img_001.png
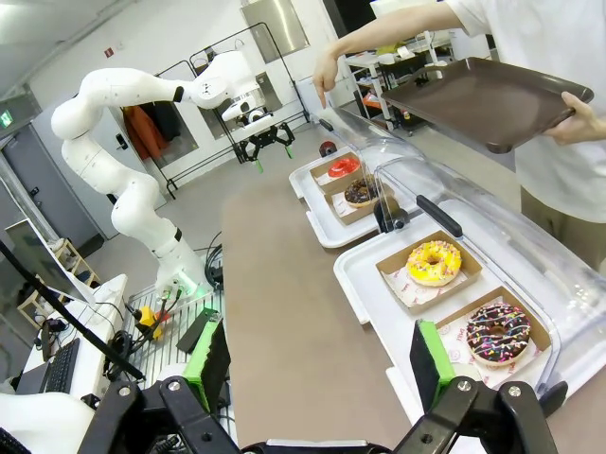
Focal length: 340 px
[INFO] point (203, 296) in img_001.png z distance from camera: 1.04m
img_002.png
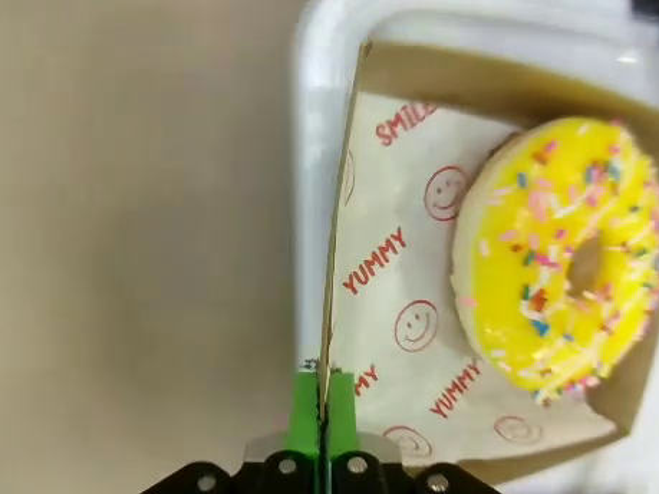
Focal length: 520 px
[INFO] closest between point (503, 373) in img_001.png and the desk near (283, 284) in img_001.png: point (503, 373) in img_001.png
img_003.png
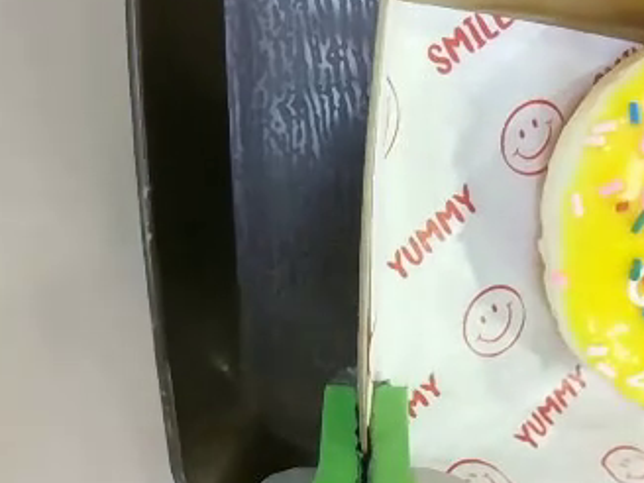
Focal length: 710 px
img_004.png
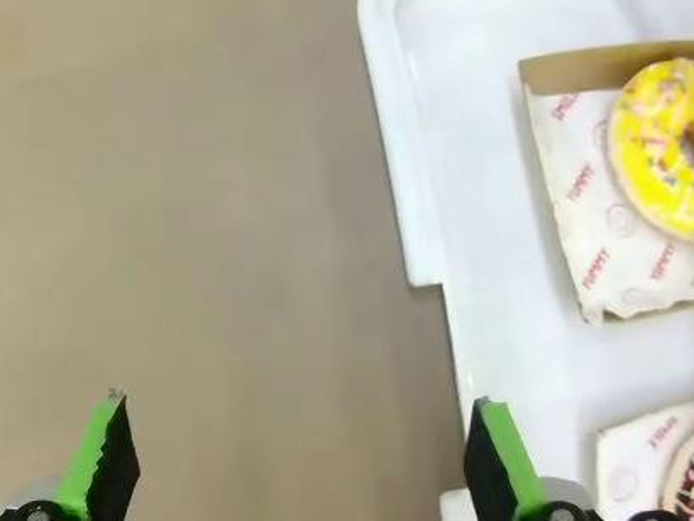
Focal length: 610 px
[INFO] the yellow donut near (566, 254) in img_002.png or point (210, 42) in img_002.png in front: the yellow donut near (566, 254) in img_002.png
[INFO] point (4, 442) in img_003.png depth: 0.45m
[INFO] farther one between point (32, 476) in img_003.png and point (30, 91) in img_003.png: point (32, 476) in img_003.png
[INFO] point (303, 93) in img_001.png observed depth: 3.85m
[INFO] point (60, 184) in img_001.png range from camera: 3.49m
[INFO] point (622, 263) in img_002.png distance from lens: 0.17m
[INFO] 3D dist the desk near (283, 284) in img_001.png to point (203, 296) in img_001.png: 0.43m
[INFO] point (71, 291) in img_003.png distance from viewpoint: 0.42m
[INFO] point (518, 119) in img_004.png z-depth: 0.31m
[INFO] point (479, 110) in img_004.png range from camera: 0.31m
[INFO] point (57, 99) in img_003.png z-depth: 0.39m
